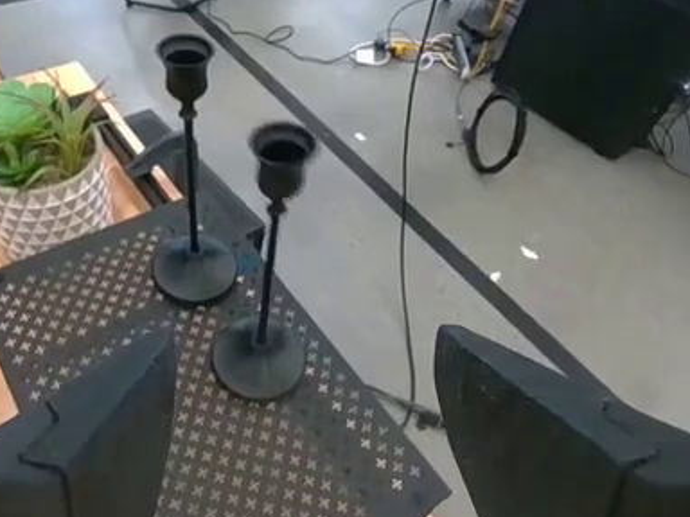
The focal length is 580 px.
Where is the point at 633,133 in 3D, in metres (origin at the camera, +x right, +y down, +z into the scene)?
(1.071, -0.471, 2.367)

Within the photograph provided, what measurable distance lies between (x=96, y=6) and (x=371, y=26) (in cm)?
126.6

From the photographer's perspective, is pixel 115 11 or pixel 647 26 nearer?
pixel 647 26

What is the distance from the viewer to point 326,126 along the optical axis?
2.27 meters

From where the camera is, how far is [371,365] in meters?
1.64

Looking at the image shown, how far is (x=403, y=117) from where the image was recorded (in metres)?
2.39

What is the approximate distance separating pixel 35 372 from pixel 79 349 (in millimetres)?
34

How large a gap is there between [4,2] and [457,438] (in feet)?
9.60

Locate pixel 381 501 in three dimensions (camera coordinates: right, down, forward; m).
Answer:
(0.023, 0.158, 0.388)

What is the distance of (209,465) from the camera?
375mm

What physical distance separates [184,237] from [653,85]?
222.2 centimetres

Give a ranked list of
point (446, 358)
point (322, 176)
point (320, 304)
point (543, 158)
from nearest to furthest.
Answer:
1. point (446, 358)
2. point (320, 304)
3. point (322, 176)
4. point (543, 158)

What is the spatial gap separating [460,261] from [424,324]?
0.30 metres

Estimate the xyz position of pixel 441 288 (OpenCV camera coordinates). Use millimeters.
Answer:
(289, 92, 1879)

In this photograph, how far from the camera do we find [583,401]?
0.265 feet

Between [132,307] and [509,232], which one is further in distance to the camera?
[509,232]

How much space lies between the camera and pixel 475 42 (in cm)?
271.7

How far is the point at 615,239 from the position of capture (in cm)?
218.7

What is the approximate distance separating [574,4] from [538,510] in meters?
2.52

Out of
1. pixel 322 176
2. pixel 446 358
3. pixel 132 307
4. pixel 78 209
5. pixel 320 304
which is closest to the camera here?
pixel 446 358

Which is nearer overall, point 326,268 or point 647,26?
point 326,268

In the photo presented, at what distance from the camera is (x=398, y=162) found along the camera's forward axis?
7.253 ft

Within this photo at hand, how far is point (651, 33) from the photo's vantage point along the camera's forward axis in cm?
215.6
